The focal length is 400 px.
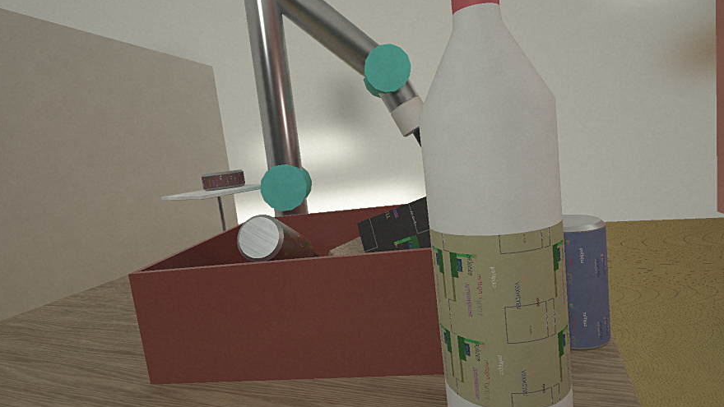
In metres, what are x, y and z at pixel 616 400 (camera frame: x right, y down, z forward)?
(0.197, 0.153, 0.313)

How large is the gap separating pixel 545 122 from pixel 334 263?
0.715 feet

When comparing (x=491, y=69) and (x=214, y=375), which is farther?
(x=214, y=375)

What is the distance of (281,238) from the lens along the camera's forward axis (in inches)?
17.11

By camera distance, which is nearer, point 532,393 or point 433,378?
point 532,393

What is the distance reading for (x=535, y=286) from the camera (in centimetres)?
24.4

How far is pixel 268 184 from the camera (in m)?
0.731

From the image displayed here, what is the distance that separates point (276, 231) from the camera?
435mm

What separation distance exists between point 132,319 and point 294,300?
1.267 feet

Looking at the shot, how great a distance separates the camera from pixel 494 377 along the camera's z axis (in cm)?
25.6

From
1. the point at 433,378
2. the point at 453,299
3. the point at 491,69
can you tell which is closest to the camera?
the point at 491,69

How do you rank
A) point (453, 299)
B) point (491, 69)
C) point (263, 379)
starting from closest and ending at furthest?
point (491, 69) < point (453, 299) < point (263, 379)

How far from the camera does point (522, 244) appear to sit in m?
0.240

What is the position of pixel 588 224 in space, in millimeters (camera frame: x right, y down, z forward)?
(208, 20, 370)

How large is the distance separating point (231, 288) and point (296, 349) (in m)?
0.087

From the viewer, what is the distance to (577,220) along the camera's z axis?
1.282ft

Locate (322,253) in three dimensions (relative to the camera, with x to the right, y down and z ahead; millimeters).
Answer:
(-68, 85, 685)

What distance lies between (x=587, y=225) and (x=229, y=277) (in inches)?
13.37

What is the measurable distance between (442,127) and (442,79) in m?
0.032

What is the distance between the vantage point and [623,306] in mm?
2423

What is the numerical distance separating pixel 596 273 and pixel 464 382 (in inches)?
7.38

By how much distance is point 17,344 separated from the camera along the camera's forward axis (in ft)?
1.897
